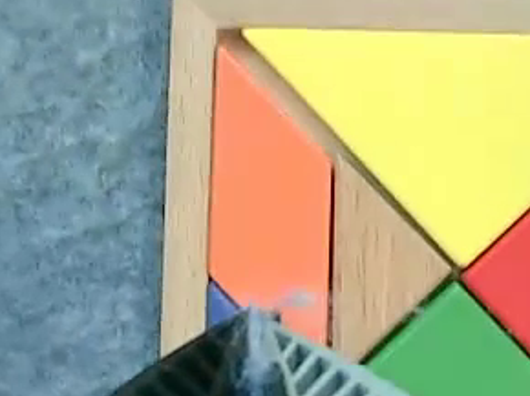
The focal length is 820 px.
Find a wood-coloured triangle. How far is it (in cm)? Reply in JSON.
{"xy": [377, 258], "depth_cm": 17.6}
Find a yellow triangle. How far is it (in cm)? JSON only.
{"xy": [472, 104], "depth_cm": 17.3}
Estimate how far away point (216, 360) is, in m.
0.116
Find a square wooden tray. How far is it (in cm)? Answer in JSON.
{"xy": [454, 0], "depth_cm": 17.4}
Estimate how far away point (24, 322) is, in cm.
18.4
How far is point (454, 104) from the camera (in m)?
0.173
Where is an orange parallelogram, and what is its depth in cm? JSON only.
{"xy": [269, 196], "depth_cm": 17.7}
